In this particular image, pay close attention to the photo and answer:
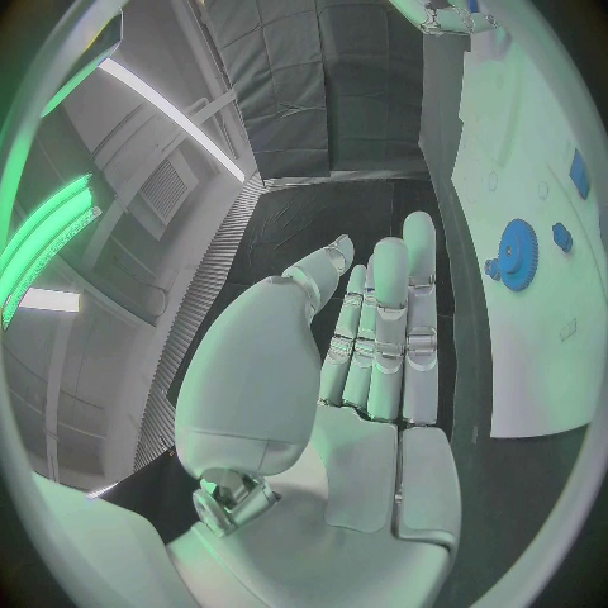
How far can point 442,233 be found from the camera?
734 mm

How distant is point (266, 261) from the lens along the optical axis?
1.005 meters

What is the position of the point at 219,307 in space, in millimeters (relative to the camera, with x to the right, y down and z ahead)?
(-548, 7, 987)

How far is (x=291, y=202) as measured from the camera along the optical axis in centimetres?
117.3

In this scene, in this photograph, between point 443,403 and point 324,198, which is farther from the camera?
point 324,198

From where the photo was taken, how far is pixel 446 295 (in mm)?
646

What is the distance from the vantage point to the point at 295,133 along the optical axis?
3.028 ft

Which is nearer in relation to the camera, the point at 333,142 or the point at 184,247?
the point at 333,142

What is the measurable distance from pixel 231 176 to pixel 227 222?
0.741m

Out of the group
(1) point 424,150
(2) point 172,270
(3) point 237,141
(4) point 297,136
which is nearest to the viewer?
(1) point 424,150

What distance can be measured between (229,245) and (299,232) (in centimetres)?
58.9

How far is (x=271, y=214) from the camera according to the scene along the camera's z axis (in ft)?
3.884

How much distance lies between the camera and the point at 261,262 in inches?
39.97

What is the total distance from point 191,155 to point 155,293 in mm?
1324

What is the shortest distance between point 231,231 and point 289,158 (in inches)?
25.88

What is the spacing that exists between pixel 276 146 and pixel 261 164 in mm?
194

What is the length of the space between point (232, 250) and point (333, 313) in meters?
0.873

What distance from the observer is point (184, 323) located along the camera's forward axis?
106.6 cm

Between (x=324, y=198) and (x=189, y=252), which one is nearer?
(x=324, y=198)

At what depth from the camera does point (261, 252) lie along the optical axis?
1.051 m

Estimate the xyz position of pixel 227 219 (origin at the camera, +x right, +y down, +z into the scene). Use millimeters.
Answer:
(-740, -634, 1408)

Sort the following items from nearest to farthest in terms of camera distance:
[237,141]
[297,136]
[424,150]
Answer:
[424,150], [297,136], [237,141]

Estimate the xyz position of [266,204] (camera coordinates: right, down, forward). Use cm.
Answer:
(-33.1, -65.2, 127.0)
